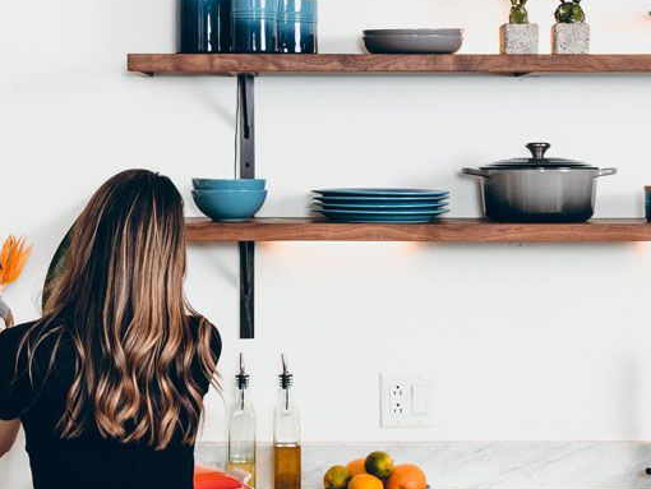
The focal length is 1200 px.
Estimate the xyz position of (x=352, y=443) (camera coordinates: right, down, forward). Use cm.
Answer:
(6, 44, 266)

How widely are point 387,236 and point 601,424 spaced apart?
2.26ft

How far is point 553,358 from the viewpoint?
267 centimetres

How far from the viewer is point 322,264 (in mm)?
2664

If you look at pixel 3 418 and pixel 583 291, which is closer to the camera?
pixel 3 418

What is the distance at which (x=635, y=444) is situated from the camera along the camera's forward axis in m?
2.64

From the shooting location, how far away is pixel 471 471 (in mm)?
2648

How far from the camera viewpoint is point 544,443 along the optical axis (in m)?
2.65

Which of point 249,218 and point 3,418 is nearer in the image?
point 3,418

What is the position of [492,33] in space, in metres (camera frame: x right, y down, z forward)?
(0.37, -0.46, 2.64)

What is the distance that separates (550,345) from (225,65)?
0.95m

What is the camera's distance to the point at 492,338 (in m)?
2.67

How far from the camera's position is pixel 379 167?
266 centimetres

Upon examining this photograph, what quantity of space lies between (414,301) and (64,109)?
0.88 meters

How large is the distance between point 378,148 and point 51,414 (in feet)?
3.50

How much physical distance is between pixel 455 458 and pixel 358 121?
2.54ft

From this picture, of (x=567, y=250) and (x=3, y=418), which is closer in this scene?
(x=3, y=418)

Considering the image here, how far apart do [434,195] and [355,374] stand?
465mm

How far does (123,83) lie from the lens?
8.71 ft

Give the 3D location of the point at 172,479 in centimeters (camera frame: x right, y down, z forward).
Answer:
(-25, 38, 195)

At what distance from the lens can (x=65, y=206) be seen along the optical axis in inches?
105
